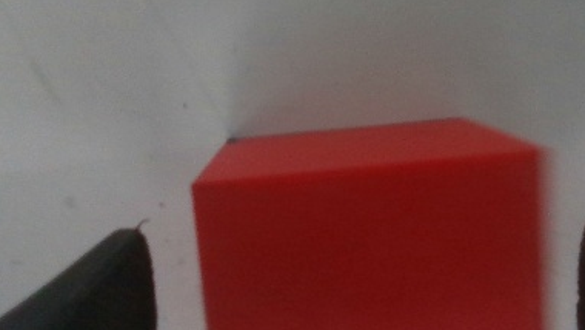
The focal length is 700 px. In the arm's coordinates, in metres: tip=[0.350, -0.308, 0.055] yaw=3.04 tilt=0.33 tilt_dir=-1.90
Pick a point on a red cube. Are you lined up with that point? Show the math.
Red cube: at (367, 241)
Where the gripper would land: (372, 266)
Gap right in the picture: about -0.001 m
Gap up in the picture: about 0.008 m
Picture right, in the arm's axes = (cos(yaw), sin(yaw)) = (cos(3.04), sin(3.04)) = (-0.995, 0.101)
Picture up, in the arm's axes = (-sin(yaw), cos(yaw)) = (-0.101, -0.995)
Move = gap right * picture right + gap up * picture up = -0.001 * (-0.995, 0.101) + 0.008 * (-0.101, -0.995) = (0.000, -0.008) m
New position = tip + move = (0.350, -0.308) + (0.000, -0.008) = (0.350, -0.316) m
Distance to move = sqrt(0.000^2 + (-0.008)^2) = 0.008 m
Lined up (within 0.02 m)? 0.008 < 0.02, so yes
